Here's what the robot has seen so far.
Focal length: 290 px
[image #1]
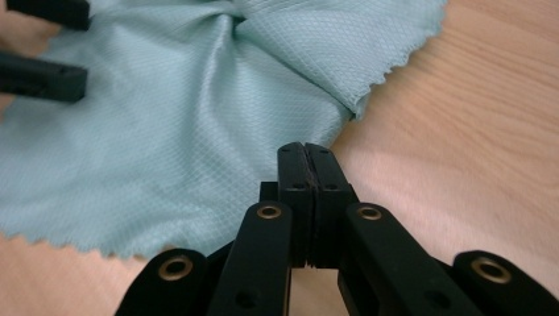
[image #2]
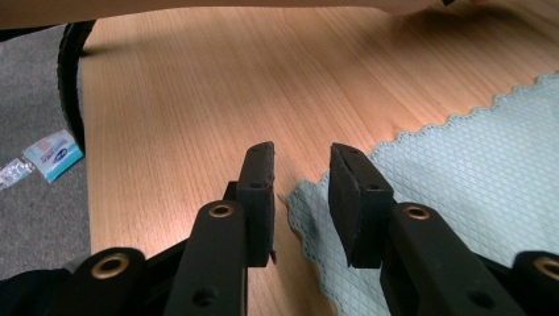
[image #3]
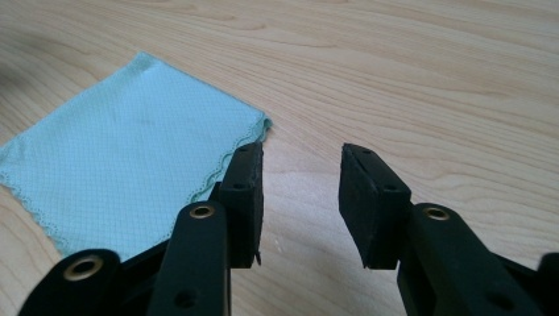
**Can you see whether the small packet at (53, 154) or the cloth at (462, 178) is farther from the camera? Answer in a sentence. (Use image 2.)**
I think the small packet.

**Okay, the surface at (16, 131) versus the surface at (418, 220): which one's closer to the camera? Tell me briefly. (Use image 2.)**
The surface at (418, 220).

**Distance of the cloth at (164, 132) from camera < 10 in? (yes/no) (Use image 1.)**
Yes

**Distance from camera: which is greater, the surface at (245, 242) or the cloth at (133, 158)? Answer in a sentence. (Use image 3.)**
The cloth at (133, 158) is further.

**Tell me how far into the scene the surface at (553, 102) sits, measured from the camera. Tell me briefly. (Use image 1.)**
Close to 5.6 in.

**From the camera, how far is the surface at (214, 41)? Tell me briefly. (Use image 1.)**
Approximately 6.4 in.

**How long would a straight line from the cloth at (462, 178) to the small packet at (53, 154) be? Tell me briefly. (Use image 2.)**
46.3 in

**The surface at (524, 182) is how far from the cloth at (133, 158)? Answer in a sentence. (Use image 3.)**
They're about 8.4 in apart.

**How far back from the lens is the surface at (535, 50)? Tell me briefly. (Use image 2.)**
About 6.2 in.

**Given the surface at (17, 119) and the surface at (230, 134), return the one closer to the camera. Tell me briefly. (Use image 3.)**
Going with the surface at (230, 134).

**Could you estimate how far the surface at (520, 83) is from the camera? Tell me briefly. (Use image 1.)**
Roughly 5.8 in from the viewpoint.

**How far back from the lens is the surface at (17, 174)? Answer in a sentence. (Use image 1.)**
The surface at (17, 174) sits about 6.0 in away.

